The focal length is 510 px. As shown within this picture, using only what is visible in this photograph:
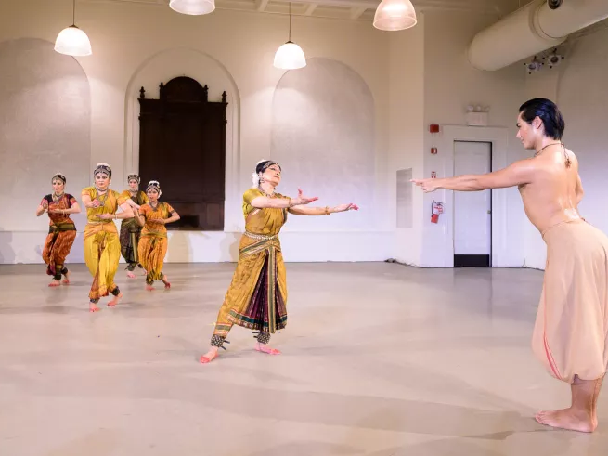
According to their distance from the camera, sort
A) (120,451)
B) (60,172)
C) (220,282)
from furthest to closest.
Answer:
(60,172)
(220,282)
(120,451)

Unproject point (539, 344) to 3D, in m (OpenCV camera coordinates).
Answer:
(1.09, 0.54, 2.47)

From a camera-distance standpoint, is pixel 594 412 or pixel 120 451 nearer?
pixel 120 451

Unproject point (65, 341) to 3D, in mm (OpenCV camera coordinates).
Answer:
(-1807, 859, 3715)

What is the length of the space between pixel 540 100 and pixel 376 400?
172cm

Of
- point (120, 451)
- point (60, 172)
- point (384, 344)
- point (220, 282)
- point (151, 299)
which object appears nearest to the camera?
point (120, 451)

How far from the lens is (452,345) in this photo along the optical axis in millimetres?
4007

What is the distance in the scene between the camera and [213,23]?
958 cm

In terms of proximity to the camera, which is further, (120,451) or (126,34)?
(126,34)

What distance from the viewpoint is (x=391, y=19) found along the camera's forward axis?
17.3 feet

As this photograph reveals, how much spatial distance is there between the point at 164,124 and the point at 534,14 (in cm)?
625

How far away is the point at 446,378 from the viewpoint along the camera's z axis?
126 inches

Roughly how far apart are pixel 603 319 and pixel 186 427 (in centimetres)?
194

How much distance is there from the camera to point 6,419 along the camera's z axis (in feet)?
7.50

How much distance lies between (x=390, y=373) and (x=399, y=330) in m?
1.28

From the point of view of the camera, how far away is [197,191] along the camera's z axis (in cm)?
947

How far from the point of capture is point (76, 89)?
353 inches

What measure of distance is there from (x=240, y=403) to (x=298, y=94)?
823 centimetres

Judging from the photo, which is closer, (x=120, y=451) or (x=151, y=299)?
(x=120, y=451)

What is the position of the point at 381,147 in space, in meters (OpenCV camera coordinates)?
(1.55, -1.64, 10.51)

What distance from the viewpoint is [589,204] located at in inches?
338

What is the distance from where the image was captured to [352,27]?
1035 centimetres

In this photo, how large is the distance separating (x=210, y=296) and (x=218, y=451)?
12.8 feet
